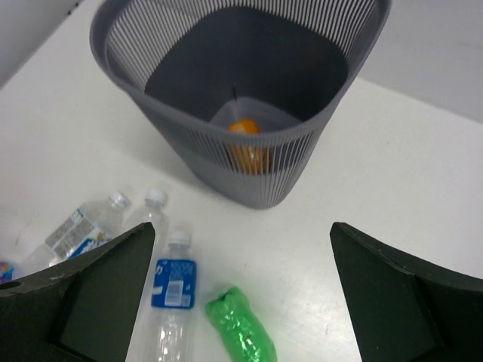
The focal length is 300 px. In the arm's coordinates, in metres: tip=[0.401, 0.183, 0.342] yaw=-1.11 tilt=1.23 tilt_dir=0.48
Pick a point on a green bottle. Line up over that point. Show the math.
Green bottle: pixel (247, 342)
Spot straight below the gripper: (255, 280)
Offset right in the image ≈ -0.013 m
Offset up in the image ≈ -0.085 m
Image right, in the arm's axes = (cos(yaw), sin(yaw)) = (cos(-1.11), sin(-1.11)) = (0.445, -0.896)
Image up, in the arm's axes = (-sin(yaw), cos(yaw)) = (0.896, 0.445)
Move = offset right × image right + offset up × image up = -0.013 × (0.445, -0.896) + (-0.085) × (0.896, 0.445) = (-0.082, -0.026) m
Target = tip + move = (0.401, 0.183) + (-0.082, -0.026) = (0.319, 0.157) m
Length of the move = √((-0.082)² + (-0.026)²) = 0.086 m
Already lined up (within 0.02 m)? 0.086 ≥ 0.02, so no
